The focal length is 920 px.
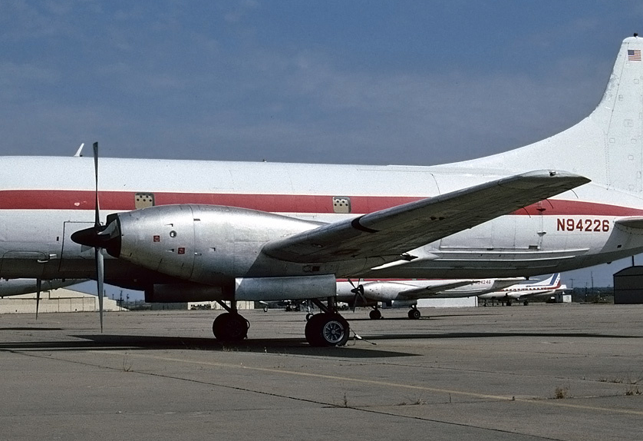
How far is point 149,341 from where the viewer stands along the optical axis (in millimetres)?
22618

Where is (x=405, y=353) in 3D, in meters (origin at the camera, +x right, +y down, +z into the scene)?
(1.51, 2.39, 16.66)

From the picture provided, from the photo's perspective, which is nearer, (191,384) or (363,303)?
(191,384)

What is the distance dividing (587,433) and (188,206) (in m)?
11.7

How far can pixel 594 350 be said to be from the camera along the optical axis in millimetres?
17592

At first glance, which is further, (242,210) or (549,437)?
(242,210)

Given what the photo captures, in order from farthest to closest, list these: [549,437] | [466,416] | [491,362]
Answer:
1. [491,362]
2. [466,416]
3. [549,437]

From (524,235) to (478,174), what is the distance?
2.01 m

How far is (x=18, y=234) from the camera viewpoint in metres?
18.9

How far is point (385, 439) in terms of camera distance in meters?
6.93

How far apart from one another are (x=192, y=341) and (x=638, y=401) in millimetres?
13919

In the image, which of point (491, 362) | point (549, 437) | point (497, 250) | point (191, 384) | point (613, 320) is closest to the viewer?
point (549, 437)

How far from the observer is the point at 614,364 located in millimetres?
14108

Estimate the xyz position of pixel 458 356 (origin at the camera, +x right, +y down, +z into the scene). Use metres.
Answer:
(2.36, 2.35, 15.99)

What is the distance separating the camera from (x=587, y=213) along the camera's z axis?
2357cm

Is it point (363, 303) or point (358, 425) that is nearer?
point (358, 425)

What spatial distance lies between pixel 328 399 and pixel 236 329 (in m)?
12.1

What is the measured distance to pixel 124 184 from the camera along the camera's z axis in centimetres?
1975

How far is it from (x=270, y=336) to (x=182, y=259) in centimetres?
1001

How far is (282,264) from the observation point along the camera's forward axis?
18.3 m

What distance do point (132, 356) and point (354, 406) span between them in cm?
833

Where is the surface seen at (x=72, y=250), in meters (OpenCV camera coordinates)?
(-5.22, 0.64, 19.23)

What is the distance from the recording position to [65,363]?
1484 cm
